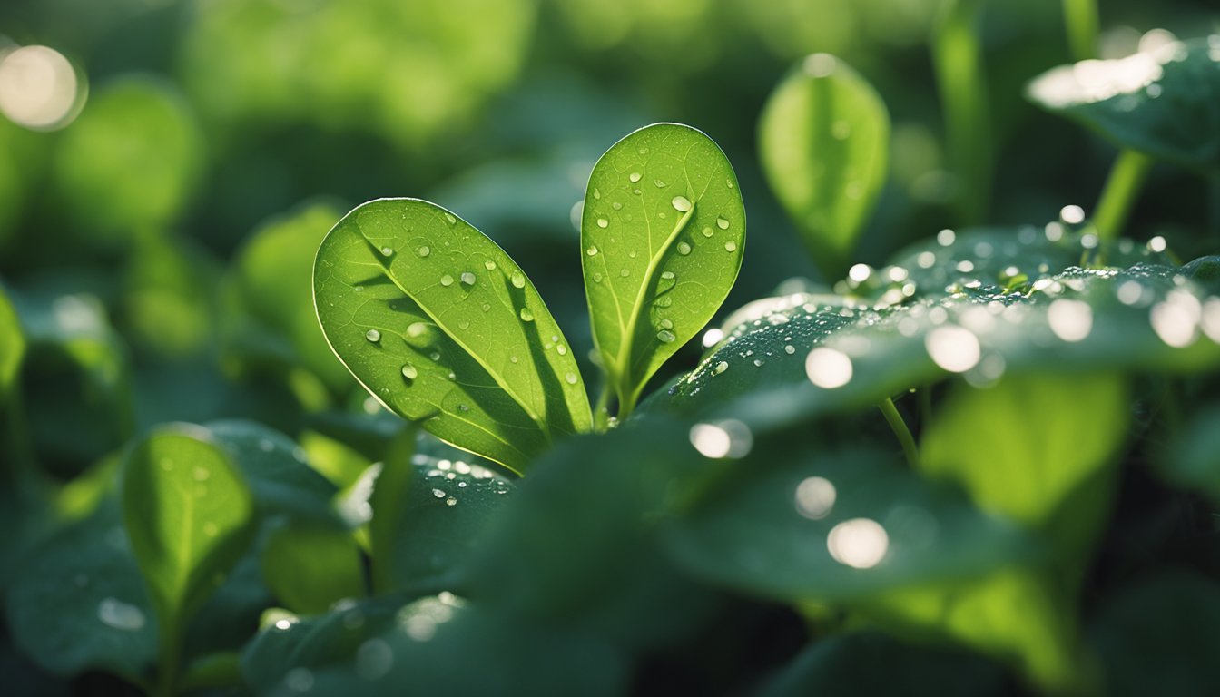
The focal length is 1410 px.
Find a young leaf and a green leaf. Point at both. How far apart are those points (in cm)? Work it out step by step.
Young leaf: at (656, 248), depth ~ 14.0 cm
Green leaf: at (834, 530), depth ~ 10.7 cm
Offset in the image plane ~ 2.7 cm
Depth offset = 14.0 - 10.7 = 3.3 cm
Straight-line distance = sqrt(offset in the image plane**2 + depth offset**2) = sqrt(2.7**2 + 3.3**2) = 4.3 cm
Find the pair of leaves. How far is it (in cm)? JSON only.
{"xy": [496, 318], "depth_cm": 14.0}
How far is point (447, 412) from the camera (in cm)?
14.0
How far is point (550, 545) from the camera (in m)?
0.113
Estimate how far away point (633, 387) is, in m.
0.146
